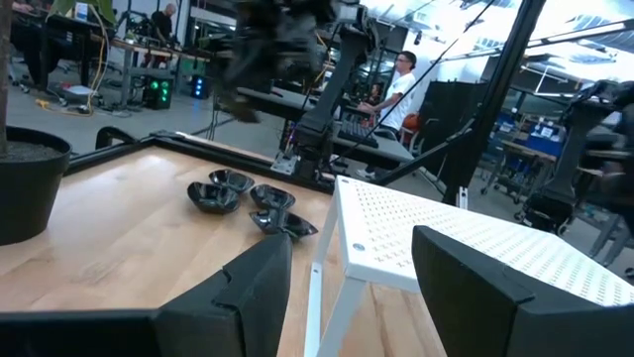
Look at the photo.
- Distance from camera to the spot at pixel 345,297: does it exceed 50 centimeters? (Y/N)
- N
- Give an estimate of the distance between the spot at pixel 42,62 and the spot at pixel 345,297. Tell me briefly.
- Roughly 459.7 centimeters.
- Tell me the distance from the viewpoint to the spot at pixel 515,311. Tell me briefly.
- Estimated at 5.7 centimeters.
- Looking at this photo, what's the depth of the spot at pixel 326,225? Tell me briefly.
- 44.3 centimeters.
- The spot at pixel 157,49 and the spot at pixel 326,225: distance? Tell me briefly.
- ~445.2 centimeters
